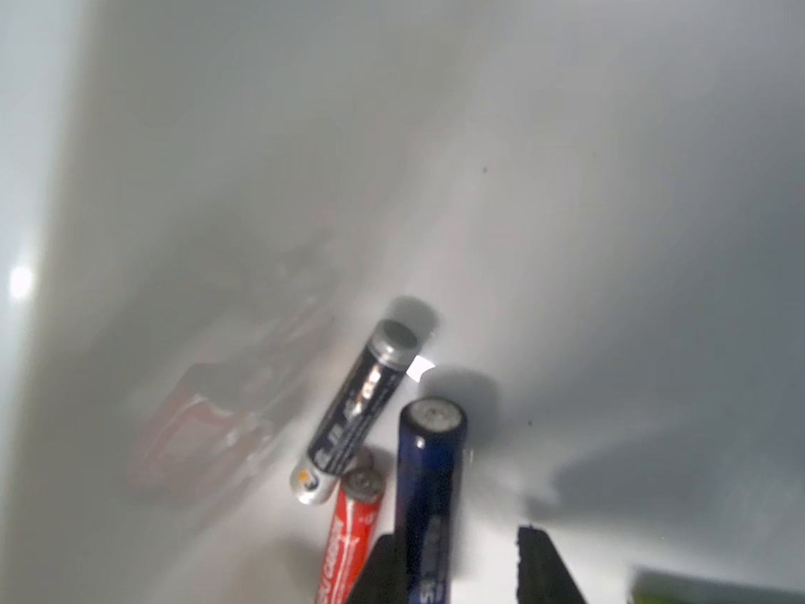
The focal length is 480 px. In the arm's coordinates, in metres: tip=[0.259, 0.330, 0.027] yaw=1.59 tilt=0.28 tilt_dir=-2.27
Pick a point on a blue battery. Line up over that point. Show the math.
Blue battery: pixel (431, 439)
Where the gripper would land: (452, 537)
Gap right in the picture: about -0.005 m
Gap up in the picture: about 0.021 m
Picture right, in the arm's axes = (cos(yaw), sin(yaw)) = (cos(1.59), sin(1.59)) = (-0.019, 1.000)
Picture up, in the arm's axes = (-sin(yaw), cos(yaw)) = (-1.000, -0.019)
Move = gap right * picture right + gap up * picture up = -0.005 * (-0.019, 1.000) + 0.021 * (-1.000, -0.019) = (-0.021, -0.005) m
Goal = tip + move = (0.259, 0.330) + (-0.021, -0.005) = (0.238, 0.325) m
Distance to move = sqrt((-0.021)^2 + (-0.005)^2) = 0.022 m
Lined up already (within 0.02 m)? 0.022 >= 0.02, so no
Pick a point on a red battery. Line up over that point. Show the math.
Red battery: pixel (361, 483)
Where the gripper would land: (452, 537)
Gap right in the picture: about -0.021 m
Gap up in the picture: about 0.006 m
Picture right, in the arm's axes = (cos(yaw), sin(yaw)) = (cos(1.59), sin(1.59)) = (-0.019, 1.000)
Picture up, in the arm's axes = (-sin(yaw), cos(yaw)) = (-1.000, -0.019)
Move = gap right * picture right + gap up * picture up = -0.021 * (-0.019, 1.000) + 0.006 * (-1.000, -0.019) = (-0.006, -0.021) m
Goal = tip + move = (0.259, 0.330) + (-0.006, -0.021) = (0.253, 0.309) m
Distance to move = sqrt((-0.006)^2 + (-0.021)^2) = 0.022 m
Lined up already (within 0.02 m)? 0.022 >= 0.02, so no
